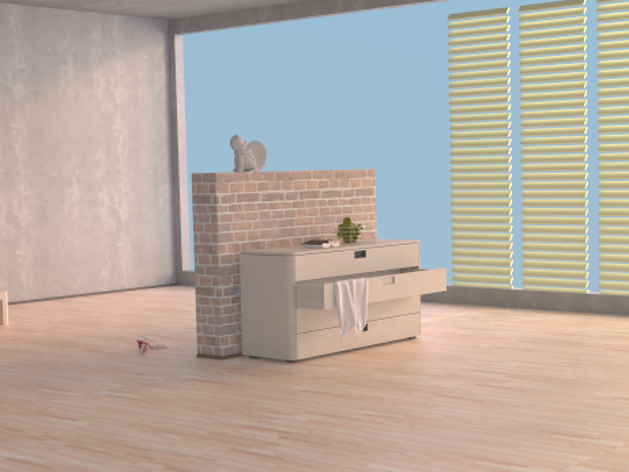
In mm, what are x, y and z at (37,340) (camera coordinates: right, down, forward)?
(-1783, 677, 7866)

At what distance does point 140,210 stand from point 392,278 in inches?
183

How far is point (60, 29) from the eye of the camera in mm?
10424

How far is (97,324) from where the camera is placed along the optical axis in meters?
8.62

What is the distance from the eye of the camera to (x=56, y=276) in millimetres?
10436

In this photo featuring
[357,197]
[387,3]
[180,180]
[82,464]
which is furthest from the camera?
[180,180]

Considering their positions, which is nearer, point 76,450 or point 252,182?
point 76,450

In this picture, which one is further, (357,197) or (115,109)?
(115,109)

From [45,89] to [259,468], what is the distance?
6670 millimetres

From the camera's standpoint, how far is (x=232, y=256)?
690 cm

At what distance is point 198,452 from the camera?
461 cm

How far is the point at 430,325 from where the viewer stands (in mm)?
8049

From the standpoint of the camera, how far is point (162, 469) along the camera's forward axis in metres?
4.36

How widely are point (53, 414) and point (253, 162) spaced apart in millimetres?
2209

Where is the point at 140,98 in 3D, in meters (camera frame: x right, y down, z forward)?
(-1.57, -1.25, 11.09)

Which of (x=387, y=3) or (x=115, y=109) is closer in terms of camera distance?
(x=387, y=3)

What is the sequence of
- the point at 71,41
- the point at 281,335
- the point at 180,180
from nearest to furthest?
the point at 281,335
the point at 71,41
the point at 180,180

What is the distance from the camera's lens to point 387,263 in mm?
7219

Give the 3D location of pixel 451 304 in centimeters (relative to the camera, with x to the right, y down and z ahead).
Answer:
(106, 53, 928)

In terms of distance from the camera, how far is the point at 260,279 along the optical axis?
6.76m

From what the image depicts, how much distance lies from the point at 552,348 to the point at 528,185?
2178 millimetres

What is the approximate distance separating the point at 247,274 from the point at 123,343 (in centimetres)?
123

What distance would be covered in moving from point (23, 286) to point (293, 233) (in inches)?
147
